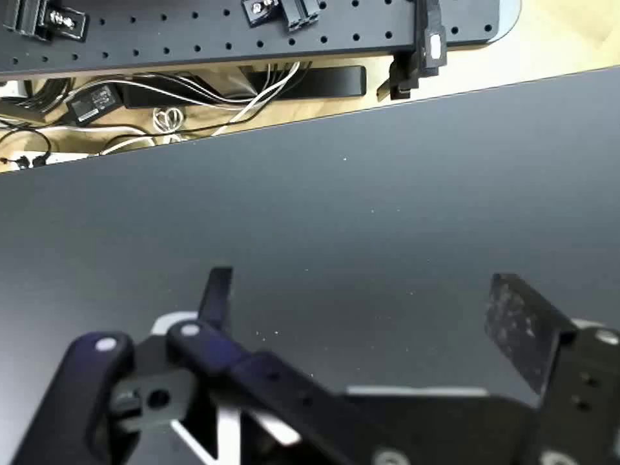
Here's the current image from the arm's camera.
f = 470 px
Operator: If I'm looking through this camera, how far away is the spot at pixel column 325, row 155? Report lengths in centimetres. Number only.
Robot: 46.6
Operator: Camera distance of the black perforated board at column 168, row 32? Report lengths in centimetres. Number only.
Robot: 44.2
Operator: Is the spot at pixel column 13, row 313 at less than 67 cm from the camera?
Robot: yes
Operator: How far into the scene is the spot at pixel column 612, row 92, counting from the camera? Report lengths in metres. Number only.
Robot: 0.462
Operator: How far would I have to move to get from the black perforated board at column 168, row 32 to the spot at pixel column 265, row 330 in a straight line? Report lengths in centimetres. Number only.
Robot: 31.0
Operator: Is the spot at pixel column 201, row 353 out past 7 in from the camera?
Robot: no
